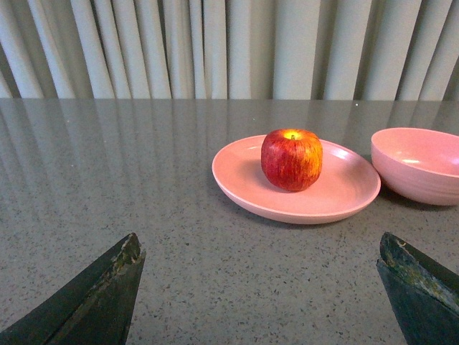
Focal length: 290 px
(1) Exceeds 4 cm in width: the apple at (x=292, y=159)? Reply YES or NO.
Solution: YES
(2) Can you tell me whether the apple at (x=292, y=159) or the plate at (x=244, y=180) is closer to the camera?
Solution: apple
